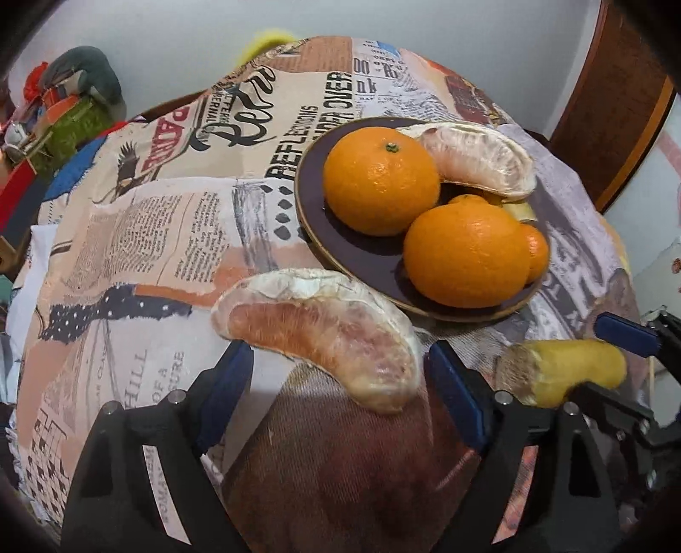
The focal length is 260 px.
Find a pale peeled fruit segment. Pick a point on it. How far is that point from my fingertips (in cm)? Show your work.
Where the fingertips would meet: at (340, 342), depth ≈ 13.1 cm
Pale peeled fruit segment: at (322, 317), depth ≈ 11.0 cm
Ahead = object depth − fingertip depth = 11.0 − 13.1 = -2.1 cm
Right of the fingertips ≈ -0.7 cm
Down from the fingertips ≈ -1.6 cm
Total distance = √(ahead² + right² + down²) = √((-2.1)² + (-0.7)² + (-1.6)²) = 2.7 cm
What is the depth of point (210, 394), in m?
0.071
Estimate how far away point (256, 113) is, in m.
0.288
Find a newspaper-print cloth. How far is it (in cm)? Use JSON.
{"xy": [308, 471], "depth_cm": 8.6}
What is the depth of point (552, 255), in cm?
15.6
